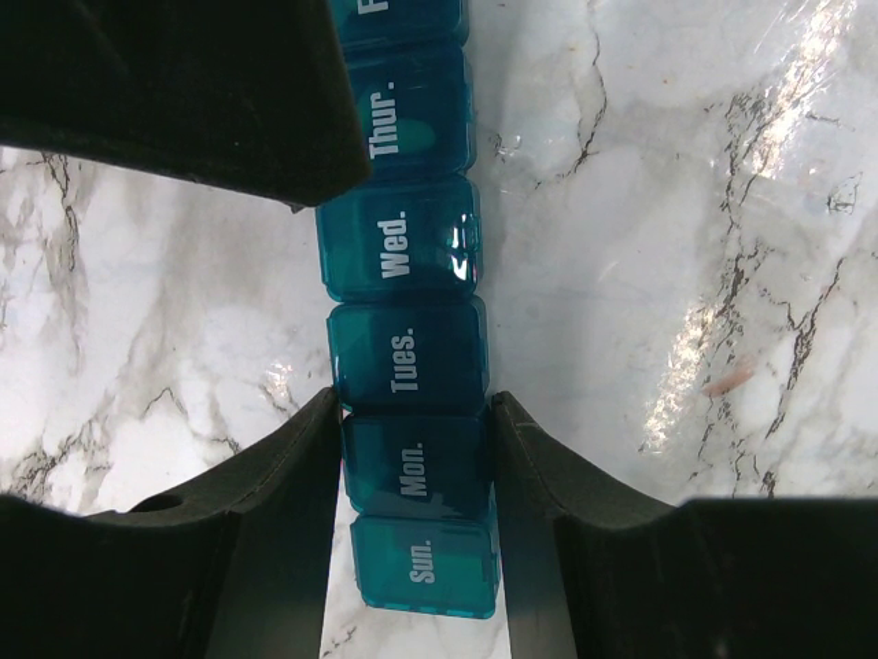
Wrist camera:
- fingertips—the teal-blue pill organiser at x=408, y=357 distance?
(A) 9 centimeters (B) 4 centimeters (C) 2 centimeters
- C
